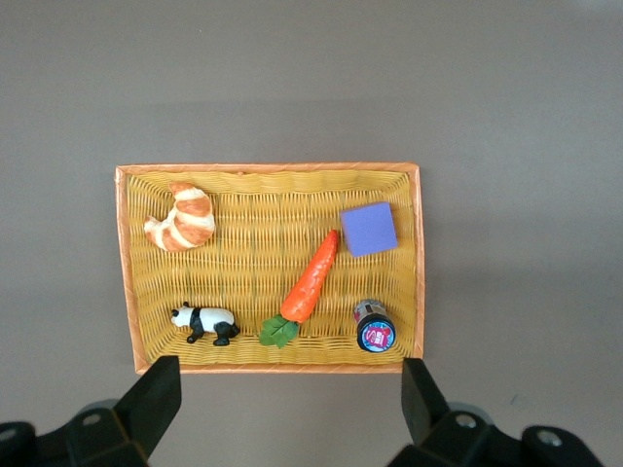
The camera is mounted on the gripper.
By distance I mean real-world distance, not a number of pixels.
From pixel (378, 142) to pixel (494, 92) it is 18.1 cm.
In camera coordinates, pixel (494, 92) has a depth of 53.5 cm.
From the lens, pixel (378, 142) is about 54.2 cm away.
